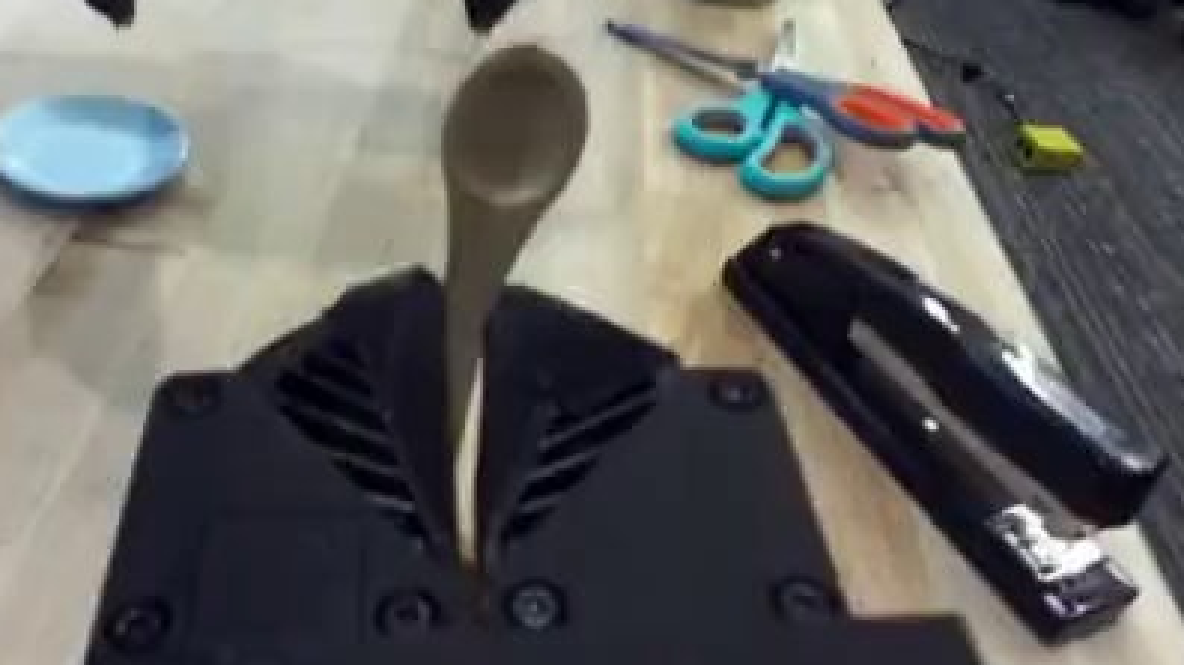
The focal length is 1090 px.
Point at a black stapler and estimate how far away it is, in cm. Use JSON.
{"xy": [934, 389], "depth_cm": 37.7}
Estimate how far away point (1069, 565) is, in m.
0.352
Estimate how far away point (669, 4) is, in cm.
70.5
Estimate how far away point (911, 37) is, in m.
3.045
